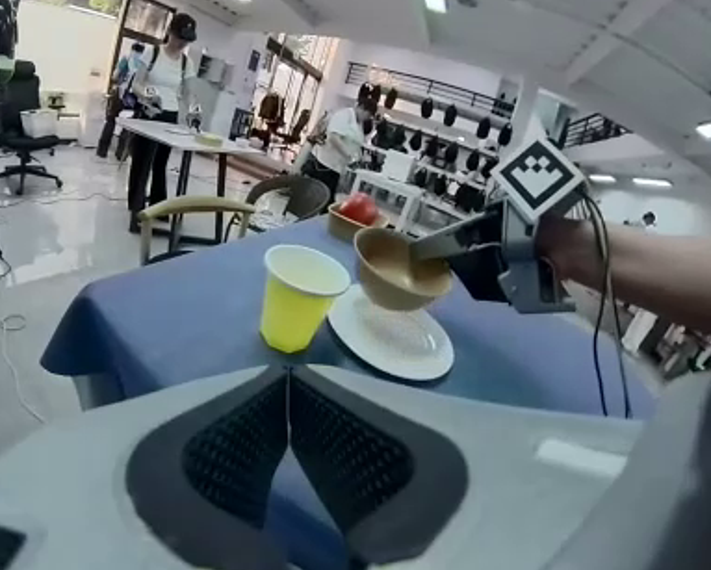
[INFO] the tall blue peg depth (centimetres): not visible
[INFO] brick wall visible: nope
[INFO] nearer item, pixel (299, 25) vs pixel (186, 349): pixel (186, 349)
[INFO] pixel (530, 67) depth from viewpoint (centimetres): 293.8
[INFO] cup (x, y): (301, 294)
